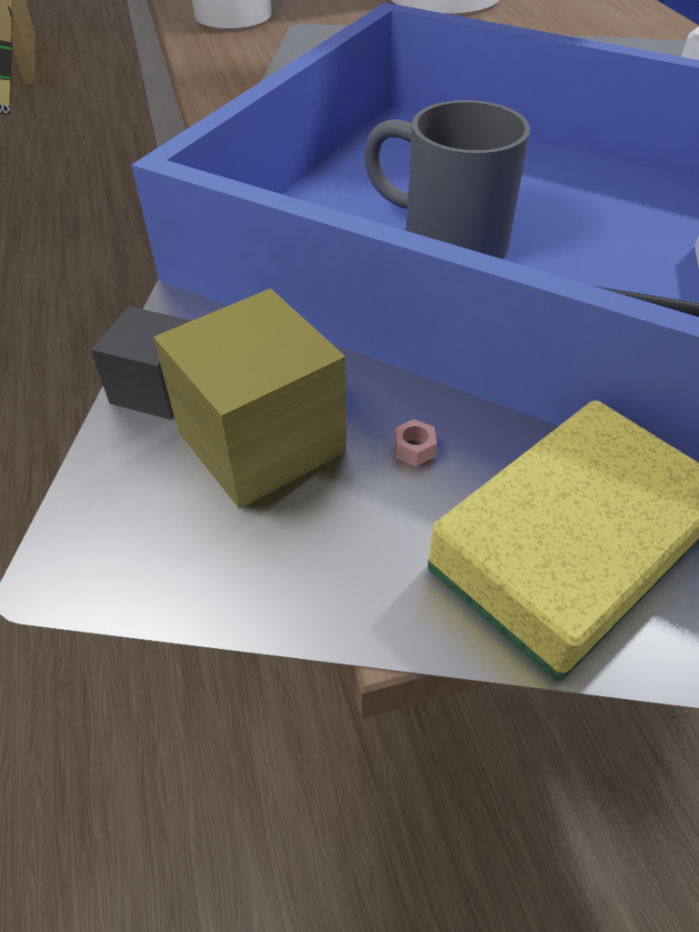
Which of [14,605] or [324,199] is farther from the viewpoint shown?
[324,199]

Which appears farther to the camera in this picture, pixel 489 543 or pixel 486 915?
pixel 486 915

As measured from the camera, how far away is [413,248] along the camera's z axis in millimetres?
348

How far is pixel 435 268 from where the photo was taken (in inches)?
13.65

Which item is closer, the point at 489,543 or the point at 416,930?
the point at 489,543

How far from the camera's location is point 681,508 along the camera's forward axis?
0.983 feet

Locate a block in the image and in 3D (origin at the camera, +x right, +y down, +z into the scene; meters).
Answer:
[256, 394], at (-0.038, -0.029, 0.302)

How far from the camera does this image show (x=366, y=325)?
0.40m

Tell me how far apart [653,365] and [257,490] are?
0.19 meters

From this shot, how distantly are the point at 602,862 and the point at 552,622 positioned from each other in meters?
0.78

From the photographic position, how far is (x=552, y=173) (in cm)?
54.0

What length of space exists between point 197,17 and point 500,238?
0.50 metres

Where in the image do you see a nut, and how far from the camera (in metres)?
[419, 434], 0.364 metres

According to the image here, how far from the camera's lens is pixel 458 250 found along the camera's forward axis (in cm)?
34.6

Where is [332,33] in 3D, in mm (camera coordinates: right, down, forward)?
(-17, -435, 735)

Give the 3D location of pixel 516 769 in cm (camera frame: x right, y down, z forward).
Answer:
(21.8, 39.6, 95.6)

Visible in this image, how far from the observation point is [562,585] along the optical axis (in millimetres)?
276

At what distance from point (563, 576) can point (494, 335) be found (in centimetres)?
13.2

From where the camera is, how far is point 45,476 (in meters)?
1.29
